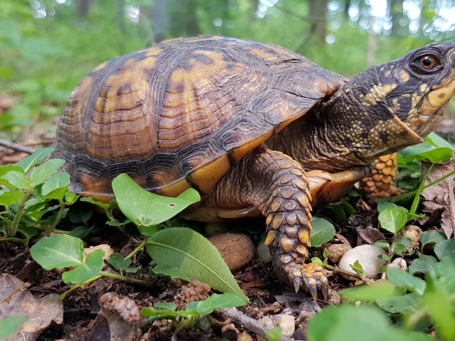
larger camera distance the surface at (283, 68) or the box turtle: surface at (283, 68)
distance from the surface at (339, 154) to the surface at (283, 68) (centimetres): 5.3
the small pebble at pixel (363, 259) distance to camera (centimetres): 16.1
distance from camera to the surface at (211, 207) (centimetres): 19.4
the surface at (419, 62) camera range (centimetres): 19.6
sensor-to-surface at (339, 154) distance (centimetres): 20.8
